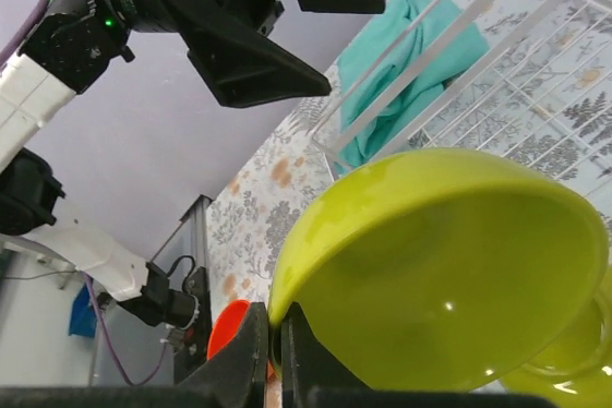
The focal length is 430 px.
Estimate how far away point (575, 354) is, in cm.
23.2
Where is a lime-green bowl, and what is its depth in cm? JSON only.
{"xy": [440, 264], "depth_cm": 18.4}
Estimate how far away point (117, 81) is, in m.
0.770
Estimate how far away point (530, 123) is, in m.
0.411
